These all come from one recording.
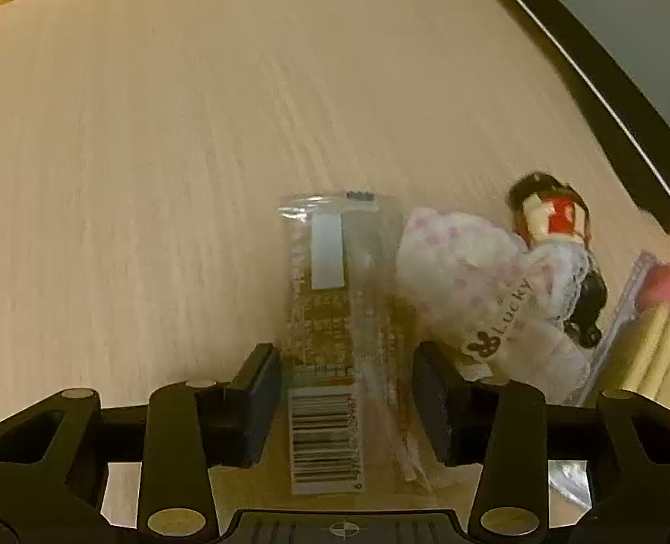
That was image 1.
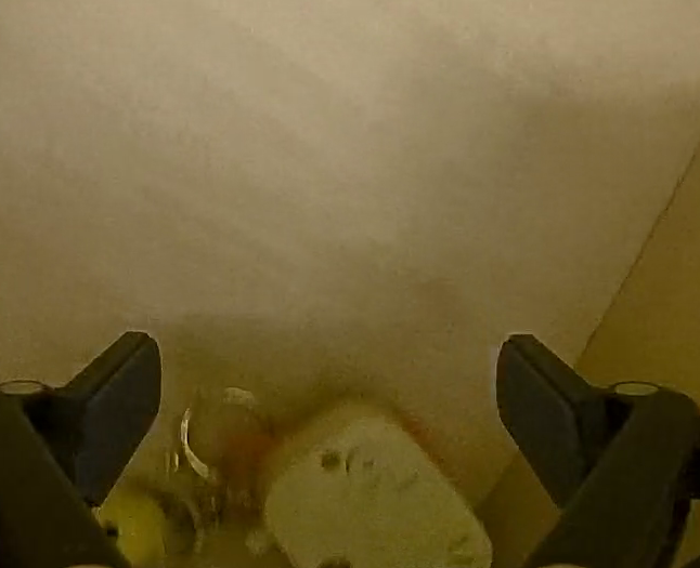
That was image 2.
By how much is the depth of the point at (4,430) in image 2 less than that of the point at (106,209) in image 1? 0.111 m
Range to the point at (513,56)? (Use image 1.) 0.292 m
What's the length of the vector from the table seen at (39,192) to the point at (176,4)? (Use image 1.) 0.135 m
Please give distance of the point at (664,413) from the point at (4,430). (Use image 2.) 0.075 m
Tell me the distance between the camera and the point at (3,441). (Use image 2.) 0.080 m
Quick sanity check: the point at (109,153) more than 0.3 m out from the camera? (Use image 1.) no
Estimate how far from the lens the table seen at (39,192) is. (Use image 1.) 0.191 m
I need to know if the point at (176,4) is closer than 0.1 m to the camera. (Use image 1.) no
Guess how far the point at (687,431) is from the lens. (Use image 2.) 0.086 m
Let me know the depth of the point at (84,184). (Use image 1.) 0.197 m
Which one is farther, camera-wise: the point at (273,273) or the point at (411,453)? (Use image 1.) the point at (273,273)
